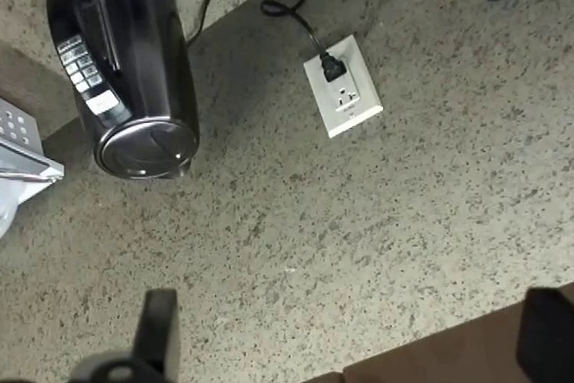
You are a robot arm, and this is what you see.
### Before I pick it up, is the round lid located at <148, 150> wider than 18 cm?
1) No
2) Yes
1

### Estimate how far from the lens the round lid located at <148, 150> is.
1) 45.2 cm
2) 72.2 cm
2

